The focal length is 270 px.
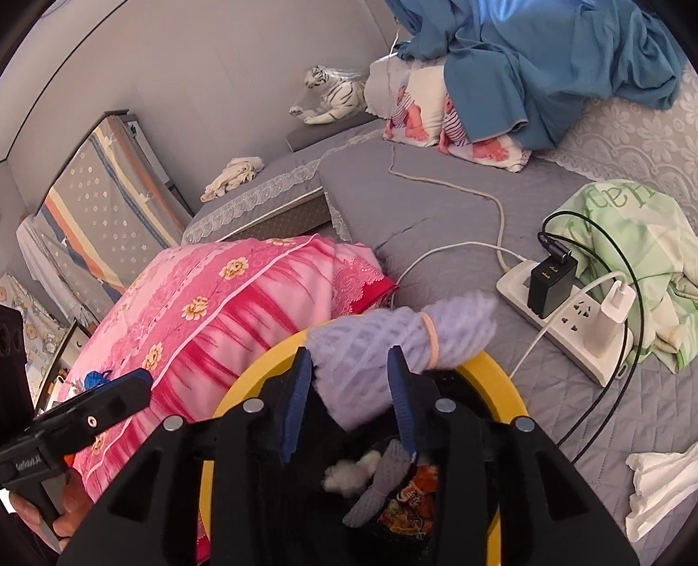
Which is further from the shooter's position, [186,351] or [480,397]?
[186,351]

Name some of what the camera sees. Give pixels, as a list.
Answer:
- lavender foam net (372, 346)

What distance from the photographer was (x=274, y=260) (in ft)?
1.185

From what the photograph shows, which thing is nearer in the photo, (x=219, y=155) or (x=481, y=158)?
(x=481, y=158)

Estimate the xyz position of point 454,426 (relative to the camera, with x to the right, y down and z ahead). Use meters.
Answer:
(0.028, 0.039, 0.062)

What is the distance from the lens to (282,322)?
310 millimetres

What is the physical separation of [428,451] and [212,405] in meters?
0.260

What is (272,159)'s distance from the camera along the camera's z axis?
2103 mm

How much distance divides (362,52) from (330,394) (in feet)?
8.493

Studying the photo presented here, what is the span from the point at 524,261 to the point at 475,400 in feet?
0.793

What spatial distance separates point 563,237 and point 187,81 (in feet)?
8.662

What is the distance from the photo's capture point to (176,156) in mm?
1864

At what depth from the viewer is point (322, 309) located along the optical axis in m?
0.335

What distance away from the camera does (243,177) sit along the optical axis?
1705mm

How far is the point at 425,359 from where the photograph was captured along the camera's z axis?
146 mm

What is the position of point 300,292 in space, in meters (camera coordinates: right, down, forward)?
(-0.060, 0.012, 0.332)

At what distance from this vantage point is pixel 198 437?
0.207ft

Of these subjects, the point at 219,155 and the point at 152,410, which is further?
the point at 219,155
